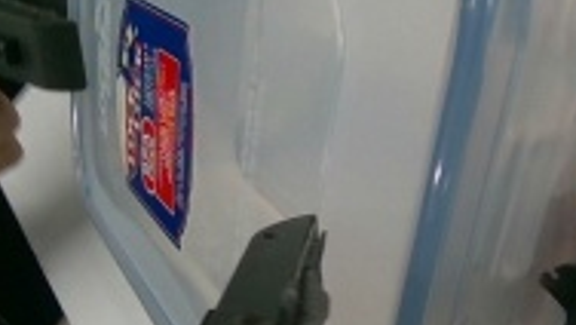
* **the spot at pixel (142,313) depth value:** 28.7 centimeters
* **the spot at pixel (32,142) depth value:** 46.3 centimeters
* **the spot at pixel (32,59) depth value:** 22.5 centimeters
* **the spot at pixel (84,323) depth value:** 31.5 centimeters
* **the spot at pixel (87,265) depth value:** 33.9 centimeters
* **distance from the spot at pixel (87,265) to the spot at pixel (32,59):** 14.2 centimeters
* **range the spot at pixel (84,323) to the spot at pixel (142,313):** 4.3 centimeters
